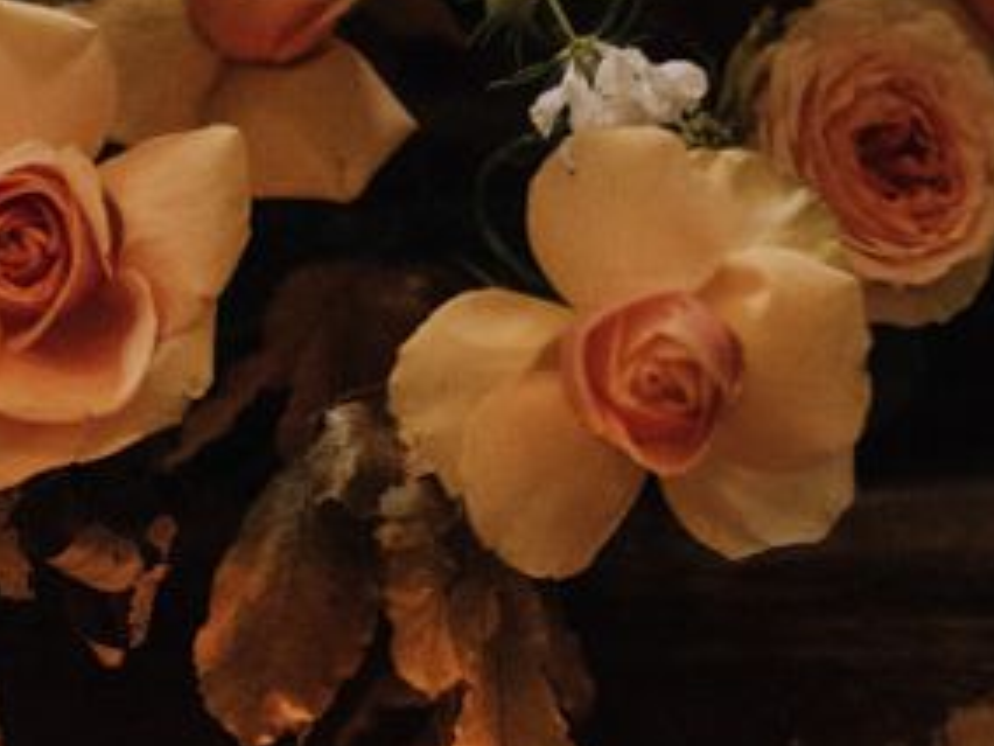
Operator: What's the camera's distance to the surface at (64, 534)? Use millimetres. No need to be exact. Format: JSON
Robot: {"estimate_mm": 1180}
Operator: distance from camera to the cream rose at pixel (33, 257)? Use millimetres. No need to be exact. Format: JSON
Robot: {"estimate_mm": 1085}
Operator: camera to the surface at (824, 646) distance pls
Use millimetres. No need to be exact. Format: JSON
Robot: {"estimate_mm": 1227}
Operator: Which one is closer to the lens, the surface at (666, 239) or the surface at (12, 642), in this image? Format: JSON
Robot: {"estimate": "surface at (666, 239)"}
Operator: how far is the cream rose at pixel (33, 257) from the surface at (12, 642) in real life
Use millimetres. No need to be exact. Format: JSON
Robot: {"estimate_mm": 284}
Operator: How far off is the surface at (666, 239) from the surface at (824, 646)? Use millimetres. No need to be exact. Format: JSON
Robot: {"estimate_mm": 163}
